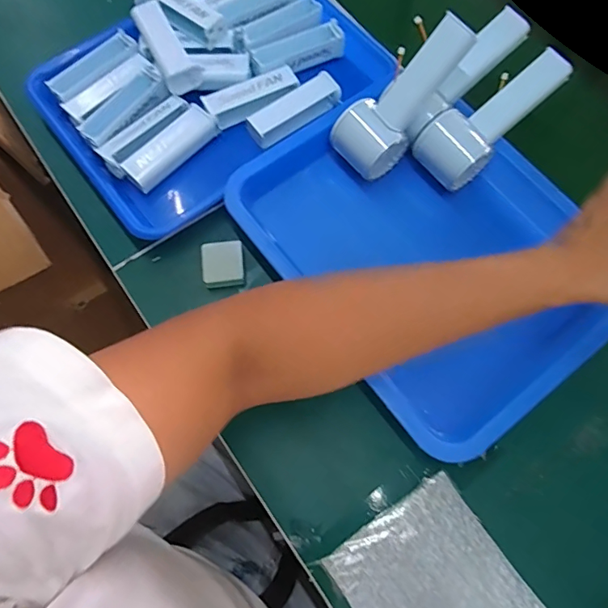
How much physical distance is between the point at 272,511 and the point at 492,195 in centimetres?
36.6

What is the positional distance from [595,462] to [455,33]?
0.385 meters

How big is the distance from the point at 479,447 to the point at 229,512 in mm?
278

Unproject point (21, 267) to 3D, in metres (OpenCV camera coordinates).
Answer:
(-0.277, -0.036, 0.461)

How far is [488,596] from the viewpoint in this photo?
0.364 meters

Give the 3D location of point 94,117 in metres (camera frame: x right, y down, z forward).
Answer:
(-0.212, -0.188, 0.475)

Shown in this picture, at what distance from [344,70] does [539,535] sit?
0.505m

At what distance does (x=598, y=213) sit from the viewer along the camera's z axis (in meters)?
0.309

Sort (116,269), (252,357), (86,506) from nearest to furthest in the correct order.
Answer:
(86,506), (252,357), (116,269)

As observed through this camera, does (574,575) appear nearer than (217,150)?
Yes

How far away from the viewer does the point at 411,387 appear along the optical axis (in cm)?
42.8

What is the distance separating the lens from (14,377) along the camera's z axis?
0.626 feet

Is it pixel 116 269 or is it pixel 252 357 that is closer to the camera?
pixel 252 357

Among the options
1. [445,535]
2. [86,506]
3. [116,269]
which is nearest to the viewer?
[86,506]

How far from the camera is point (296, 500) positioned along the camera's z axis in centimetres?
39.5

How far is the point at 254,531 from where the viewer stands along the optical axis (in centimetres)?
53.3

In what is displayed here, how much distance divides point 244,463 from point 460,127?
0.365 metres

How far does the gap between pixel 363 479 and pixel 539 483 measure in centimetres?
14.8

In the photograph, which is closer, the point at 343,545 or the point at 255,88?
the point at 343,545

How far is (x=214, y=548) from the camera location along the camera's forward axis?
48.3 centimetres

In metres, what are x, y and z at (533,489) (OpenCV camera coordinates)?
(0.192, 0.156, 0.395)

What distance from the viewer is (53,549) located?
0.597 feet

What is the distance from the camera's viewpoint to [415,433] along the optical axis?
388 millimetres
